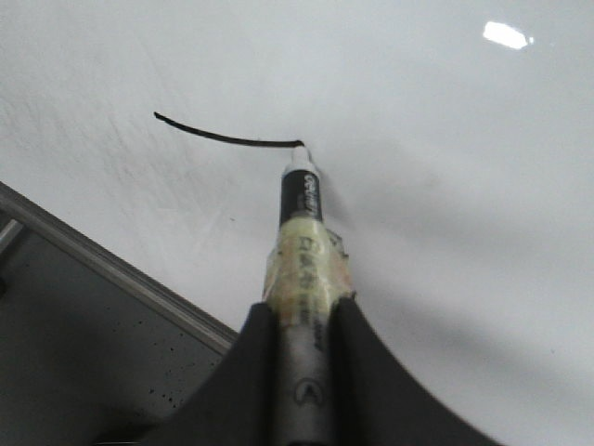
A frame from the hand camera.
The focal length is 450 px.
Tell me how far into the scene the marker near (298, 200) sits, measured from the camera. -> Roughly 149 millimeters.
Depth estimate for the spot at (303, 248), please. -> Roughly 130 millimeters.
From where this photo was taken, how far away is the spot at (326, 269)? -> Roughly 125 millimeters.
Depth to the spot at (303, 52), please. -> Roughly 171 millimeters.
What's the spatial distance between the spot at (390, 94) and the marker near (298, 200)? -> Roughly 52 millimeters.
